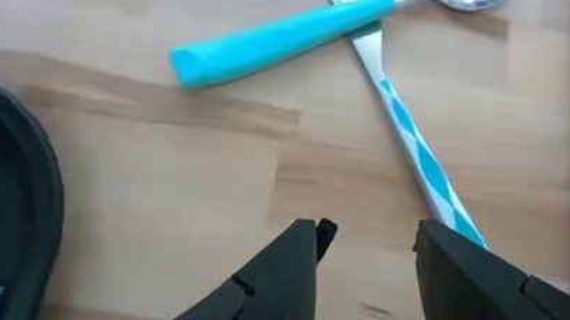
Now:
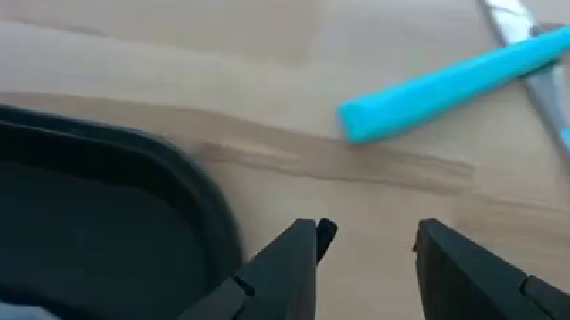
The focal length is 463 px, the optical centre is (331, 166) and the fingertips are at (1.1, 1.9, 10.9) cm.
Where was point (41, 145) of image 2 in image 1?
out of view
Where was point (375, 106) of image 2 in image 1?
[207, 54]
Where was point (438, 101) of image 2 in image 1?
[270, 52]
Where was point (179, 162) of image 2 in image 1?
[6, 105]
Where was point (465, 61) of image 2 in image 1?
[296, 16]
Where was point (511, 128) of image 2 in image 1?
[335, 79]
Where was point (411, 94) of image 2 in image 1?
[241, 42]
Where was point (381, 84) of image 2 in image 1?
[215, 34]
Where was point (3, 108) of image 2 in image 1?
out of view
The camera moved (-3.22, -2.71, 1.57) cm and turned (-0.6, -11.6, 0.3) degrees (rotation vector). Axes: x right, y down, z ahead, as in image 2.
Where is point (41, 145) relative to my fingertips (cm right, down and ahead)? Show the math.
Match in image 1: out of view, so can't triangulate
Depth ≈ 20.7 cm
Right of the camera = (x - centre x) * depth / focal length = (41 - 331) * 20.7 / 463 = -13.0 cm
Down from the camera = (y - centre y) * depth / focal length = (145 - 166) * 20.7 / 463 = -0.9 cm
From the fingertips = (right, down, depth) - fingertips = (-13.0, -0.9, 20.7) - (1.1, 1.9, 10.9) = (-14.1, -2.8, 9.8) cm
Between the fingers? no
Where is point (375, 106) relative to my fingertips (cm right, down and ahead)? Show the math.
Match in image 1: (207, 54)
Lens distortion: small
Corrected for the turn = (207, 54) rotated by (0.6, 11.6, -0.3) degrees = (303, 53)
Shift in x = 303 - 375 = -72 px
Pixels from centre = 303 - 331 = -28 px
Depth = (focal length * move right - pixels from centre * move ahead) / shift = (463 * (-3.22) - (-28) * 1.57) / (-72) = (-1490.86 - (-43.96)) / (-72) = -1446.9 / (-72) = 20.1 cm
Right of the camera = (x - centre x) * depth / focal length = (375 - 331) * 20.1 / 463 = 1.9 cm
Down from the camera = (y - centre y) * depth / focal length = (106 - 166) * 20.1 / 463 = -2.6 cm
From the fingertips = (right, down, depth) - fingertips = (1.9, -2.6, 20.1) - (1.1, 1.9, 10.9) = (0.8, -4.5, 9.2) cm
Between the fingers? no
